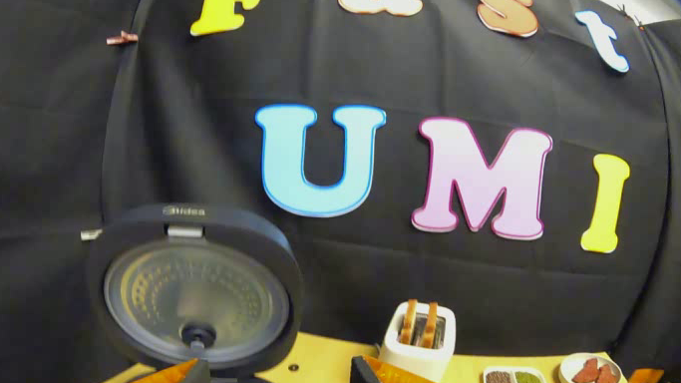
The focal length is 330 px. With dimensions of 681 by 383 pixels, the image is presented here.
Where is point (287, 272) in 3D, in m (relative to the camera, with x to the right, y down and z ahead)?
(-0.048, 0.086, 0.286)

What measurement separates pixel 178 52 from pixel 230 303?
2.953 feet

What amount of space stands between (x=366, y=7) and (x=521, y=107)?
494 millimetres

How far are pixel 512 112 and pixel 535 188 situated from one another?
0.693 feet

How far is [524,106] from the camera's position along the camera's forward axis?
2.227 ft

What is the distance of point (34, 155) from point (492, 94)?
1178 mm

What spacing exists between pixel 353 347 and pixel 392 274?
0.218 m

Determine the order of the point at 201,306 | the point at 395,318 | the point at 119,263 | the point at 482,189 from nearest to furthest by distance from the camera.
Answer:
1. the point at 119,263
2. the point at 201,306
3. the point at 395,318
4. the point at 482,189

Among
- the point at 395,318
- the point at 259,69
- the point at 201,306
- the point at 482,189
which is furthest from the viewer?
the point at 259,69

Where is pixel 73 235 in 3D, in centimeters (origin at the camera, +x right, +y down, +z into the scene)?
(-73.9, 12.8, 65.2)

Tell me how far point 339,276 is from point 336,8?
815 millimetres

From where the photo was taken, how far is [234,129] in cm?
78.9

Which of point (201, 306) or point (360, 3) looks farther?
point (360, 3)

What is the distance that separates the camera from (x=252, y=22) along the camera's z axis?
799 millimetres

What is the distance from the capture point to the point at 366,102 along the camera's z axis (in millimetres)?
749

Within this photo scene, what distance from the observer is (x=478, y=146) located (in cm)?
70.6

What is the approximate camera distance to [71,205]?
2.144ft

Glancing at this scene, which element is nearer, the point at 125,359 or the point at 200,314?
the point at 200,314

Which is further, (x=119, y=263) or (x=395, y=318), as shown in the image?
(x=395, y=318)

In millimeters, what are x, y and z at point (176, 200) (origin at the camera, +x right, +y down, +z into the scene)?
(-443, 24, 786)

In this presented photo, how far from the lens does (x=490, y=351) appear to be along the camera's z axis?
67.5 centimetres

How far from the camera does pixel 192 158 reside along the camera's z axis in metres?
0.783

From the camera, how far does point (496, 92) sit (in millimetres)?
695
